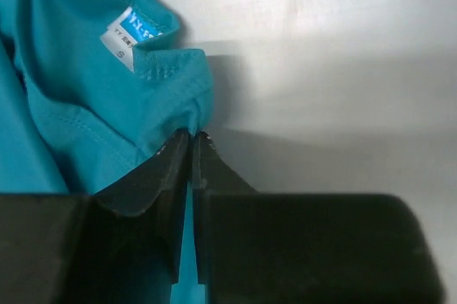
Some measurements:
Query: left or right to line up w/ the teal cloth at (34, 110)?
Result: left
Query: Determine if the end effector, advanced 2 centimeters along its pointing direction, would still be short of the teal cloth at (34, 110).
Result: yes
